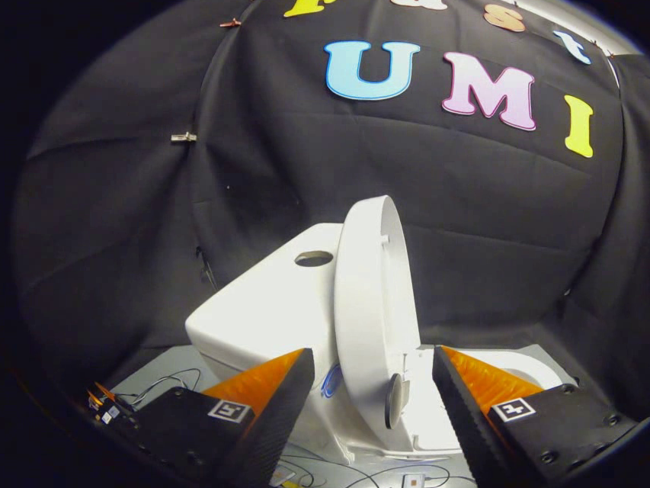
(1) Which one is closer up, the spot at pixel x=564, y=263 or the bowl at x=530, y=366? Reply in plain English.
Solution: It looks like the bowl at x=530, y=366 is nearer.
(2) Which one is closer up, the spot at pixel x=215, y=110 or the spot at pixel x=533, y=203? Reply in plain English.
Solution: It looks like the spot at pixel x=533, y=203 is nearer.
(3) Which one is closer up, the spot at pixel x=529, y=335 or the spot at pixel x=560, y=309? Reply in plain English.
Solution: It looks like the spot at pixel x=560, y=309 is nearer.
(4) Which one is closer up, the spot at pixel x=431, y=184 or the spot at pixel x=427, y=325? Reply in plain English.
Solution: It looks like the spot at pixel x=431, y=184 is nearer.
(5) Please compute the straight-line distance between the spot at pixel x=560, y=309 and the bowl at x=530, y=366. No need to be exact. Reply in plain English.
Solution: About 76 cm, straight-line.
